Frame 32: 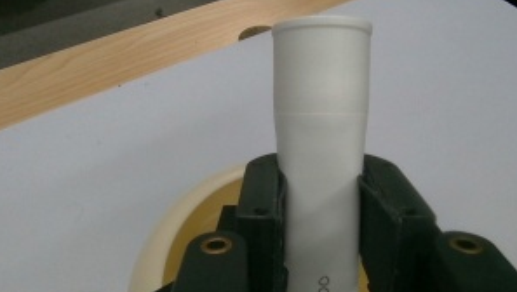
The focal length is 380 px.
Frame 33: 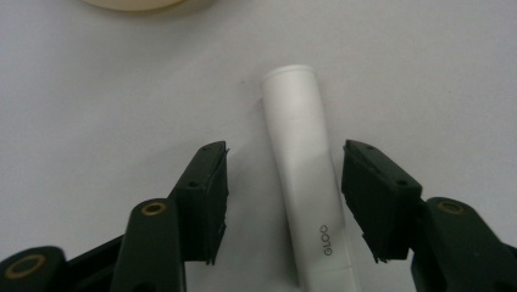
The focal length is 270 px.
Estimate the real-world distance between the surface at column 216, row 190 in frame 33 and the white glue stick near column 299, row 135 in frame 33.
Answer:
around 3.9 cm
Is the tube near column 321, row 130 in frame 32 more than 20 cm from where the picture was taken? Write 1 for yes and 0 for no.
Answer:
0
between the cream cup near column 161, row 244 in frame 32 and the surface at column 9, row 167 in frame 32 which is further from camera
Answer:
the surface at column 9, row 167 in frame 32
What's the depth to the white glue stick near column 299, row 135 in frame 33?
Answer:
around 10.0 cm
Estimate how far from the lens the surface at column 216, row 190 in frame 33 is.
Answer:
around 7.9 cm
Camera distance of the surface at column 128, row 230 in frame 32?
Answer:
around 22.7 cm
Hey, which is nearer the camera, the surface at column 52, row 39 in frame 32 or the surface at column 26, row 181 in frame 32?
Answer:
the surface at column 26, row 181 in frame 32
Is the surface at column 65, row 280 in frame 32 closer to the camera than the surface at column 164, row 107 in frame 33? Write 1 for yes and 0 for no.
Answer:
0
